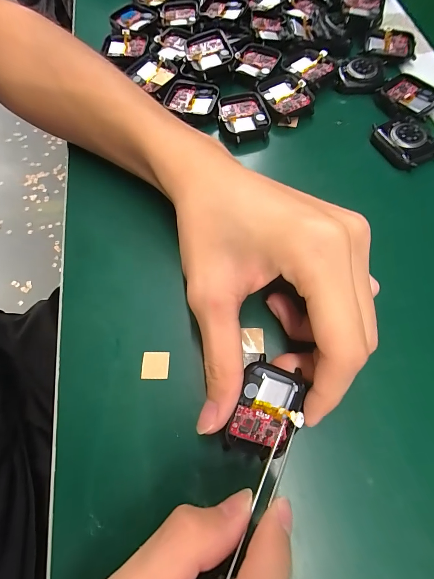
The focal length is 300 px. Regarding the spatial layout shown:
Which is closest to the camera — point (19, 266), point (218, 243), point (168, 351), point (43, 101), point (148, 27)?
point (218, 243)

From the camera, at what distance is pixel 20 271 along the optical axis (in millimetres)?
1043

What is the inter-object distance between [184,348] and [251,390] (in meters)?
0.049

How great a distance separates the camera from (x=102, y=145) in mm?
200

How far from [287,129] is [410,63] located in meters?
0.134

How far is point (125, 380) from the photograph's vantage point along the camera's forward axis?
0.561 ft

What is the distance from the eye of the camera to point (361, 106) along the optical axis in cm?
25.0

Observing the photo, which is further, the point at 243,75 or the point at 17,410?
the point at 17,410

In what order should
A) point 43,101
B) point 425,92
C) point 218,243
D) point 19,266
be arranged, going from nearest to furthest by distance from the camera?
point 218,243 < point 43,101 < point 425,92 < point 19,266

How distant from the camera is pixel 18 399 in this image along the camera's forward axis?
1.022ft

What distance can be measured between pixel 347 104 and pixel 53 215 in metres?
1.159

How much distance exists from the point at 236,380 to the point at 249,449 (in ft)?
0.170

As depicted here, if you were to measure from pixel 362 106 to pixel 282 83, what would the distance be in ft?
0.232

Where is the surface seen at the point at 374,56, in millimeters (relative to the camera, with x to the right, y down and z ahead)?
(140, -208, 263)

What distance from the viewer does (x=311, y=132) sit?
24.5 centimetres

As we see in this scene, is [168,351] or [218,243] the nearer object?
[218,243]

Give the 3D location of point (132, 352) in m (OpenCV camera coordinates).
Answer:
(-0.050, 0.037, 0.176)

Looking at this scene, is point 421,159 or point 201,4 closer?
point 421,159

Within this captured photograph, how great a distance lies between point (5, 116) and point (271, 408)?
1.815 m

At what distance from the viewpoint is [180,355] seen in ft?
0.570

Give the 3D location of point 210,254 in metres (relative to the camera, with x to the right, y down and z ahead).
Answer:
(-0.003, -0.017, 0.143)

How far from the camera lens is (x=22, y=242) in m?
1.105

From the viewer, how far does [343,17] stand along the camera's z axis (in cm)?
27.4
